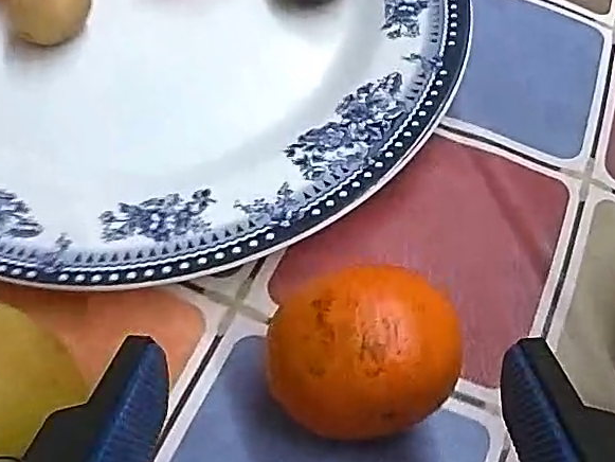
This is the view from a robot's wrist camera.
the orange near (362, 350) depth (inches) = 4.7
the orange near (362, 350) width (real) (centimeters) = 3.9
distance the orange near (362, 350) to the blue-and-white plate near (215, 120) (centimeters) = 9.2
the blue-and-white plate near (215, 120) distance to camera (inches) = 7.3
